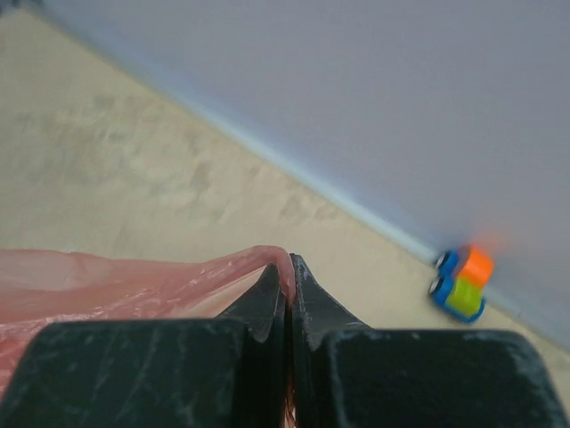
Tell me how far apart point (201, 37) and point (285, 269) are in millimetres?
442

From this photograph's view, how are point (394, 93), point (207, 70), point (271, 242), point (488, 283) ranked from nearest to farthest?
point (394, 93), point (271, 242), point (488, 283), point (207, 70)

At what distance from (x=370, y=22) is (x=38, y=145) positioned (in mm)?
397

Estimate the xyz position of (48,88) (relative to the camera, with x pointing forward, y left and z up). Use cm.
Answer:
(44.8, 31.5, 16.9)

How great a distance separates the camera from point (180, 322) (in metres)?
0.034

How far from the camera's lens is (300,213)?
17.37 inches

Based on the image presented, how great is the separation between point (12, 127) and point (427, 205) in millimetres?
526

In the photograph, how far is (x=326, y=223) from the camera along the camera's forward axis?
1.452 ft

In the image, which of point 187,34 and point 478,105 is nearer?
point 478,105

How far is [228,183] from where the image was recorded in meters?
0.440

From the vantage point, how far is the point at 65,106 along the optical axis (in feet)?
1.448

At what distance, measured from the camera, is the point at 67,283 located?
1.096 feet

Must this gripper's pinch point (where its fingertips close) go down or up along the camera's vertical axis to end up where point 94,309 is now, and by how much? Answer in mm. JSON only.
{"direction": "down", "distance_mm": 66}

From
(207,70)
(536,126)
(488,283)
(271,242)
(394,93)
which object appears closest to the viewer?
(536,126)

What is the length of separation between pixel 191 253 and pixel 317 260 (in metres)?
0.145

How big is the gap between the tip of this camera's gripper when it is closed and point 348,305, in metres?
0.273

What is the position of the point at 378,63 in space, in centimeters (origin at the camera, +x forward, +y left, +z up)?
(35.9, -8.9, 16.0)

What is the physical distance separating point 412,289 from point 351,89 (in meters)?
0.248

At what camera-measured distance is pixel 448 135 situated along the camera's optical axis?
0.375m

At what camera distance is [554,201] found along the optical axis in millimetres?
363

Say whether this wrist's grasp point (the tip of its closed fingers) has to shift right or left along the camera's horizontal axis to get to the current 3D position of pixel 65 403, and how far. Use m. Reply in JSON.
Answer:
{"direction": "left", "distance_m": 0.018}

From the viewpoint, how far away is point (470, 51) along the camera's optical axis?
30.4 centimetres

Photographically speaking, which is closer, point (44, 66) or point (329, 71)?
point (329, 71)

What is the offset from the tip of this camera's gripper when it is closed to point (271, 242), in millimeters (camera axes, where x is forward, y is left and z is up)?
(268, 23, -10)

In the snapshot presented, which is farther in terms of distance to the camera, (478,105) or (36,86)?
(36,86)

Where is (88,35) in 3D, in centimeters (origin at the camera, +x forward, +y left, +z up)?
(50.0, 29.4, 26.6)

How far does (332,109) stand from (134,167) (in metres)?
0.252
